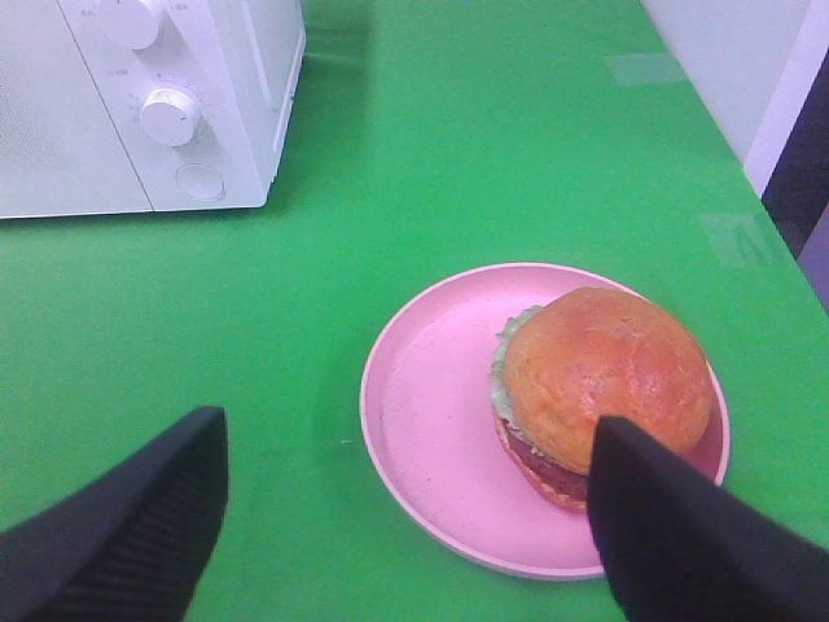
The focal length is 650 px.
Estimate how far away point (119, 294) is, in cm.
48.9
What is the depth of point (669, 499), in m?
0.093
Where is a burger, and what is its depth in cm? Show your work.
Location: (597, 353)
Edge pixels: (500, 440), (690, 334)
Apparent size = √((690 − 500)² + (440 − 334)²) = 218 px
True size ≈ 11.6 cm
Depth = focal length × true size ÷ apparent size = 650 × 11.6 ÷ 218 = 34.6 cm
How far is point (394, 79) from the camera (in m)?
0.660
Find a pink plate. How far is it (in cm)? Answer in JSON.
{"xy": [438, 456], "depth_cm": 38.4}
